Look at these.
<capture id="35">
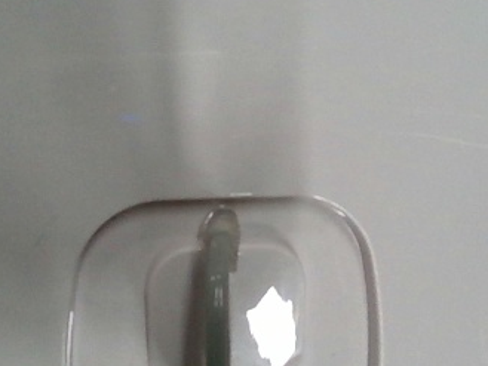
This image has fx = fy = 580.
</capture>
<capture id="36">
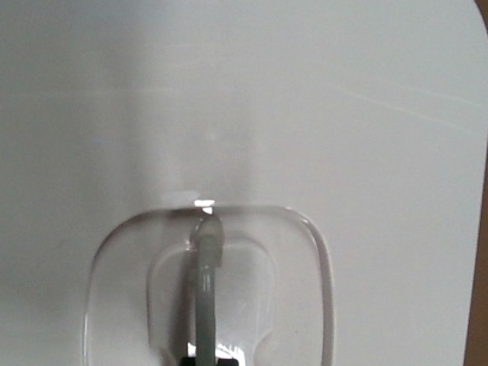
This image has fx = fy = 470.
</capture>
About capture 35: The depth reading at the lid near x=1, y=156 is 15.8 cm.
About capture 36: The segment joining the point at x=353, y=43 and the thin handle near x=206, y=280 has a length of 12.0 cm.
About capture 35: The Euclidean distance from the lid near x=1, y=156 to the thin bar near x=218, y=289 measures 7.1 cm.
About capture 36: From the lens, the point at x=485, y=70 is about 21.3 cm away.
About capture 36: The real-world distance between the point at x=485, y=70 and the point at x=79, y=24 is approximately 17.5 cm.
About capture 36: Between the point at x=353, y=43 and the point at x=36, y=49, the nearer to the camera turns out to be the point at x=36, y=49.
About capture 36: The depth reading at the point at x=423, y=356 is 23.4 cm.
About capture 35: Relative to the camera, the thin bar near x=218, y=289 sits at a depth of 17.0 cm.
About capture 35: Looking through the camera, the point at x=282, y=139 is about 16.9 cm away.
